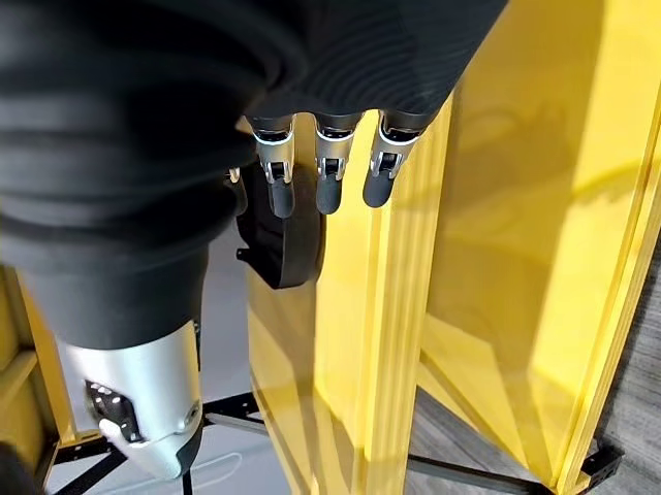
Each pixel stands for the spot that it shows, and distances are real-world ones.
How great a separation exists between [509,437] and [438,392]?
159mm

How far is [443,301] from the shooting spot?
25.89 inches

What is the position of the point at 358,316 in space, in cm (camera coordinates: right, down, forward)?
(3.4, 4.0, 24.9)

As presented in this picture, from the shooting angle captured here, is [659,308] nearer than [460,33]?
No

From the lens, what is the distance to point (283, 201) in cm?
16.8

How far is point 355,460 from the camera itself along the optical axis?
29.1cm

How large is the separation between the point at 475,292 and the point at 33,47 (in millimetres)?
639

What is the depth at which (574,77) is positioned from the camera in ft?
1.352

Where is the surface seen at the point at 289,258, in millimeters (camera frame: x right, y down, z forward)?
(-24, -5, 303)

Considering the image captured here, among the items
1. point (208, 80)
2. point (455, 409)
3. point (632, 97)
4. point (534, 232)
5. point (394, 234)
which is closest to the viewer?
point (208, 80)

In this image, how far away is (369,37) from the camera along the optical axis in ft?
0.208

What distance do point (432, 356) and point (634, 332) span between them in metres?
0.332

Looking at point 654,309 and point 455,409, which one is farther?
point 455,409

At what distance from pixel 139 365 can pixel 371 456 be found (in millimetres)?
274

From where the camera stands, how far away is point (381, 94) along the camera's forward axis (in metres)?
0.083

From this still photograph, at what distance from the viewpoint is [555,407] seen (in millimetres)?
482

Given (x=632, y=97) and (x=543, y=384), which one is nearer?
(x=632, y=97)

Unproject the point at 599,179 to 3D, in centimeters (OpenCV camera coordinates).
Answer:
(35.1, -10.3, 40.2)

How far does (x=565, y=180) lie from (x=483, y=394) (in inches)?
15.06

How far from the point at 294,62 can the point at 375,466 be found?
1.037ft

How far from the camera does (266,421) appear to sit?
0.595m

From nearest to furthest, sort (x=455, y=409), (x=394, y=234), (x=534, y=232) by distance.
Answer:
(x=394, y=234) < (x=534, y=232) < (x=455, y=409)

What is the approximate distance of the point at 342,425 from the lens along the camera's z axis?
1.007 feet
